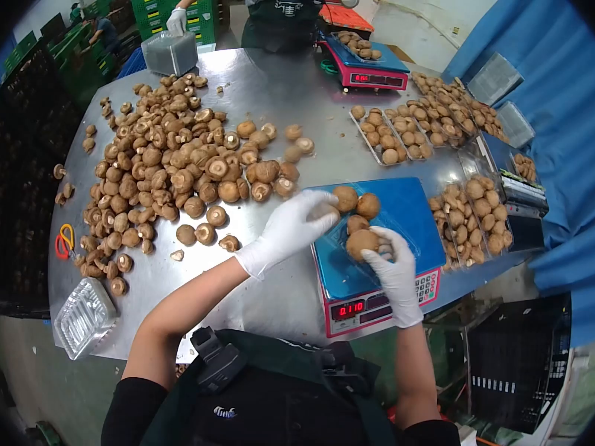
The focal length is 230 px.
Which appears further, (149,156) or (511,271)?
(511,271)

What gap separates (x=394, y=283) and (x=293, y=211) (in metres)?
0.187

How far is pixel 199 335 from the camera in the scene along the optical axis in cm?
25.0

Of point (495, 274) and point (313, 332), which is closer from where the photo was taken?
point (313, 332)

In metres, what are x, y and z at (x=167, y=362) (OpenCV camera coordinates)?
(-0.169, 0.180, 0.220)

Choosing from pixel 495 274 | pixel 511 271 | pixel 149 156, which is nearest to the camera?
pixel 149 156

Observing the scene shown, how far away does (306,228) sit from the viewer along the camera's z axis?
1.032ft

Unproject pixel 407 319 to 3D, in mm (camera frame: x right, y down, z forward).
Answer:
(172, 152, 303)

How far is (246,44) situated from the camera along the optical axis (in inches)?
28.20

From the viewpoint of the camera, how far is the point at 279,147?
60.2 cm

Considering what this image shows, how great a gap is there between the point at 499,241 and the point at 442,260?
18.7cm

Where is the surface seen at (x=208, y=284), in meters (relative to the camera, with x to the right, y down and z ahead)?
(-0.120, 0.083, 0.285)

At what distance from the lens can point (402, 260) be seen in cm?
31.9

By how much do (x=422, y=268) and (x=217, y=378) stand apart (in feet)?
1.397

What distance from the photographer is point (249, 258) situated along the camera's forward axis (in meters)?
0.297

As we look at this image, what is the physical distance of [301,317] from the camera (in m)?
0.470

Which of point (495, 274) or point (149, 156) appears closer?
point (149, 156)

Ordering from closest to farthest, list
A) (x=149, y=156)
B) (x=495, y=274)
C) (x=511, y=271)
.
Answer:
1. (x=149, y=156)
2. (x=495, y=274)
3. (x=511, y=271)

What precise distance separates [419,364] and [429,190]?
1.623 feet

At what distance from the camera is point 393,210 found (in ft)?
1.471

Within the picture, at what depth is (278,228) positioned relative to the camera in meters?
0.313

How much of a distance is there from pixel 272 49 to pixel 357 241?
807mm

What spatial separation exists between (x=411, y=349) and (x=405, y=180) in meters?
0.364
